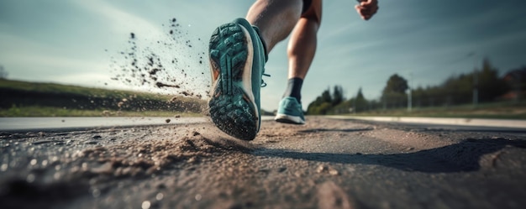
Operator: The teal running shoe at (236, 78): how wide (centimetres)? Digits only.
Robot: 11.5
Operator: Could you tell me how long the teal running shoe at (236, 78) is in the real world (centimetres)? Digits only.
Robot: 28.0
